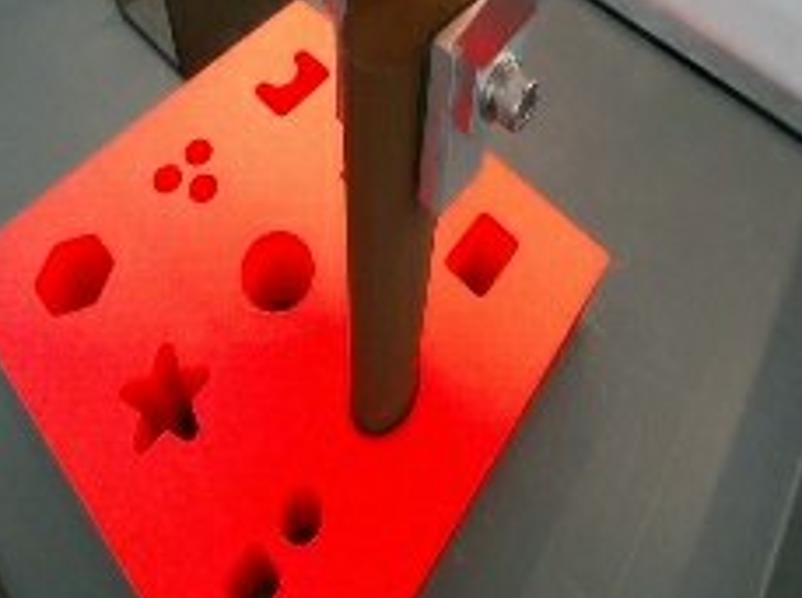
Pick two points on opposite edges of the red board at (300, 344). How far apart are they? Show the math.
Physical size ≈ 22.0 cm
Edges: (132, 131), (449, 532)
Apparent size = √((449 − 132)² + (532 − 131)²) = 511 px
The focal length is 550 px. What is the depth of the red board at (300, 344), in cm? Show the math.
Depth = focal length × physical size / apparent size = 550 × 22.0 / 511 = 23.7 cm
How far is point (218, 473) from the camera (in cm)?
21.4
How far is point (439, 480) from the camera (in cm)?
21.7
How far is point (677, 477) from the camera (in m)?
0.27
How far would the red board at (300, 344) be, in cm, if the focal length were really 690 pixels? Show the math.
Depth = focal length × physical size / apparent size = 690 × 22.0 / 511 = 29.7 cm
